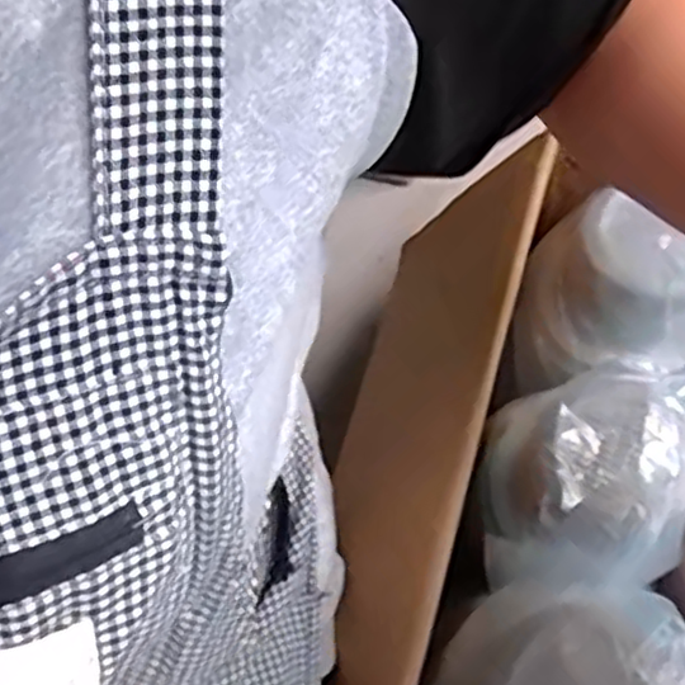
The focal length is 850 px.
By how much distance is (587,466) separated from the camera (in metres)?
0.484

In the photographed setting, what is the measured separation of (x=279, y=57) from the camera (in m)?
0.211

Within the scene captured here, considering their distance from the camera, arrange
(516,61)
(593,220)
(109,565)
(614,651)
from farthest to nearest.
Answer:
1. (593,220)
2. (614,651)
3. (516,61)
4. (109,565)

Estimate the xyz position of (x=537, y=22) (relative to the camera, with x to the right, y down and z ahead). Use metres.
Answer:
(0.071, -0.116, 0.309)

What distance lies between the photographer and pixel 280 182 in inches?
8.72

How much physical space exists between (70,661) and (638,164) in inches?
11.73

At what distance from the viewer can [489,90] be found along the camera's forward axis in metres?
0.323

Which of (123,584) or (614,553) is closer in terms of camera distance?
(123,584)

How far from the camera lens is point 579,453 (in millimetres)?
487

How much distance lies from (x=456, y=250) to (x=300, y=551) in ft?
0.967

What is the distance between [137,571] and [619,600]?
311 millimetres

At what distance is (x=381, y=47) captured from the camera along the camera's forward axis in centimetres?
23.2

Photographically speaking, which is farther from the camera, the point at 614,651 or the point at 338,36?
the point at 614,651

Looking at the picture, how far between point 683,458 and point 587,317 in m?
0.138

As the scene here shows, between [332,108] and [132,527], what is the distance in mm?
121

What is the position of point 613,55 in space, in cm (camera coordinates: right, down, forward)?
(11.4, -12.1, 35.8)

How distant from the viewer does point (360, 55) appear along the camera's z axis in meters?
0.227

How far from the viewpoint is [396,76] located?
9.59 inches

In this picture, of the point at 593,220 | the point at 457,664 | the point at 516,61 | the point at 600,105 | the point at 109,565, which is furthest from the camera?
the point at 593,220

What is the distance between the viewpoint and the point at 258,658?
15.76 inches

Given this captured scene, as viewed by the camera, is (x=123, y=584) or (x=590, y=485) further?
(x=590, y=485)

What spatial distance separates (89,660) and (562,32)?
267 mm

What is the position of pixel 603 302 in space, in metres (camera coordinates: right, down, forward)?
(0.174, -0.027, 0.567)
